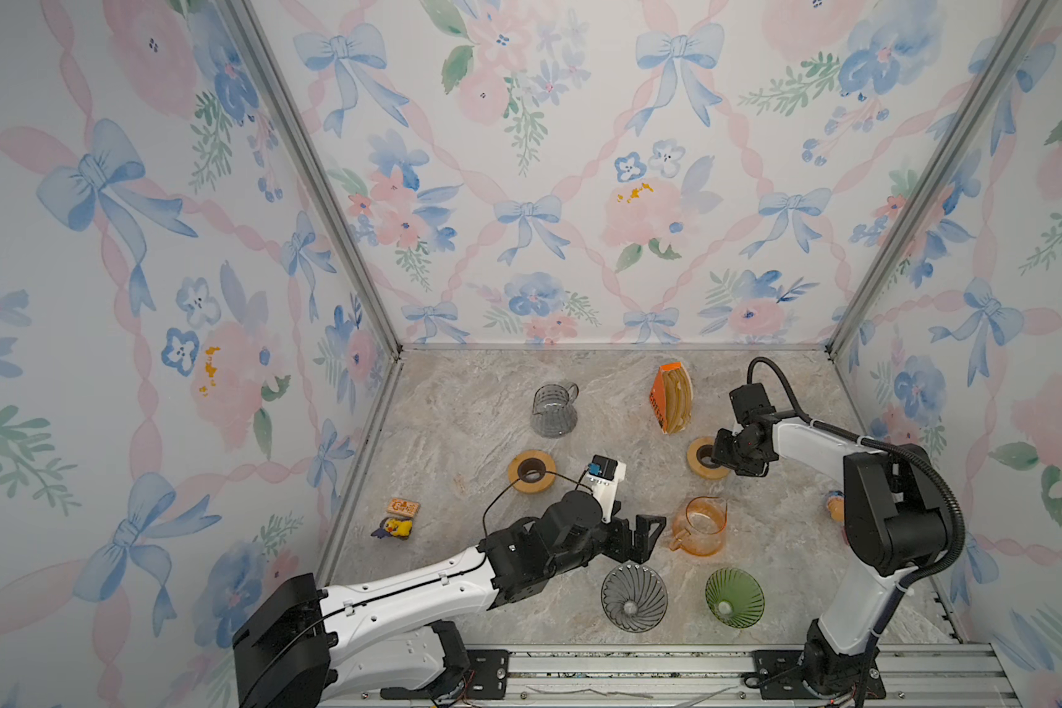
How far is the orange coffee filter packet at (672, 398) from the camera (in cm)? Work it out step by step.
True size ≈ 17.0 cm
Endpoints: (672, 362), (672, 435)
Size in pixels = 435 - 362 = 73 px
Focal length ≈ 460 px
Depth = focal length × true size / size in pixels = 460 × 17.0 / 73 = 107.1 cm
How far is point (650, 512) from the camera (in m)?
0.948
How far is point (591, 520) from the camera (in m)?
0.572
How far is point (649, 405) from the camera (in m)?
1.124
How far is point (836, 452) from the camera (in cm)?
58.5
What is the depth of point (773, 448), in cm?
73.0
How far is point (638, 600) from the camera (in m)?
0.813
